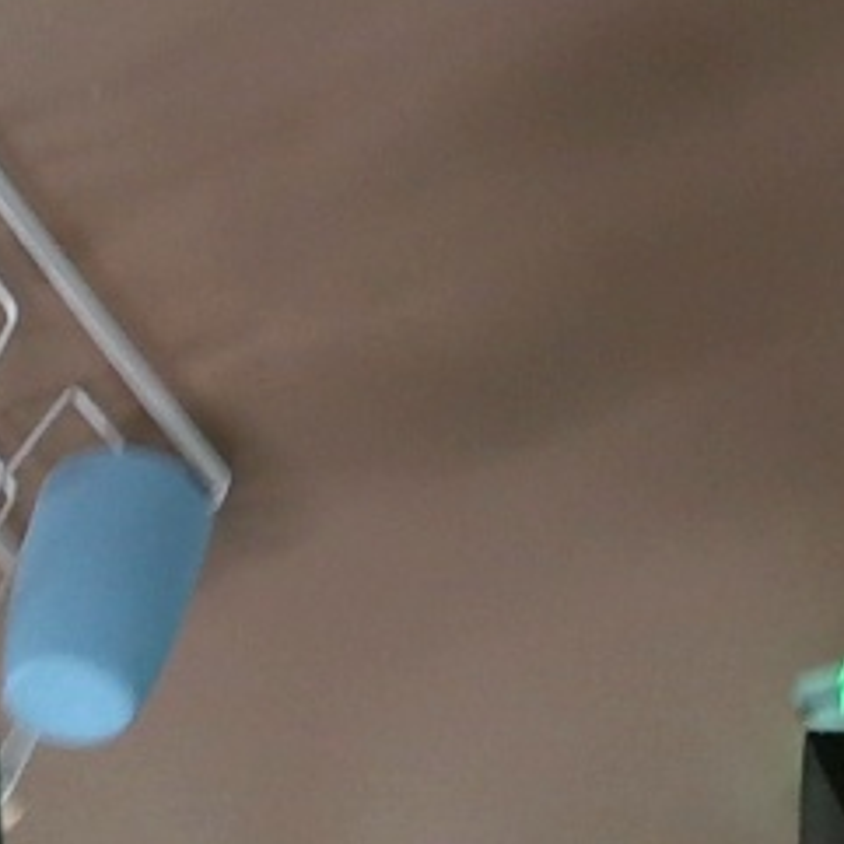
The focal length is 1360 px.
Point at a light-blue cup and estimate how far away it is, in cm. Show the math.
Location: (120, 513)
Edges: (50, 741), (147, 449)
Apparent size = √((147 - 50)² + (741 - 449)²) = 308 px
Physical size ≈ 12.7 cm
Depth = focal length × physical size / apparent size = 1360 × 12.7 / 308 = 56.1 cm
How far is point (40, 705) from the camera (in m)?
0.509
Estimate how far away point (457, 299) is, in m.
0.566
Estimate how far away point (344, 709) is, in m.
0.699
